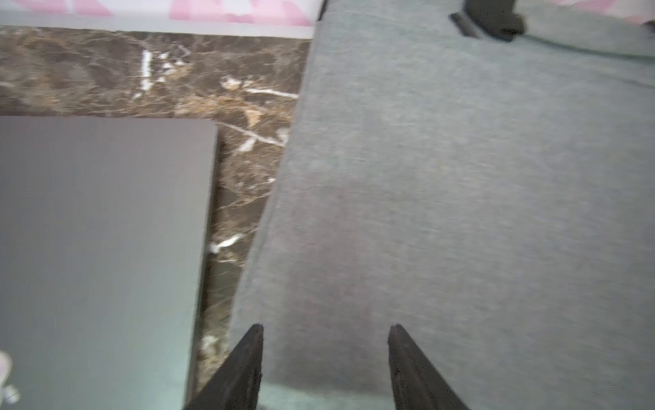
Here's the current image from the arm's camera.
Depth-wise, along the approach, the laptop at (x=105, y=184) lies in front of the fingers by 80 mm.
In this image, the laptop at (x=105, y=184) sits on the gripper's left.
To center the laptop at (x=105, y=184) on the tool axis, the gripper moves 149 mm left and 31 mm up.
